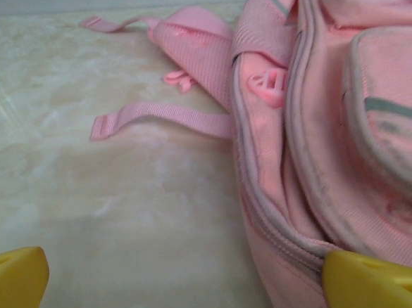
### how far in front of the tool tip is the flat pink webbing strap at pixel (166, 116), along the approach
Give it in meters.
0.126 m.

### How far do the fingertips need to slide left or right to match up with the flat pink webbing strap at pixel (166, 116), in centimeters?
Left 1.3 cm.

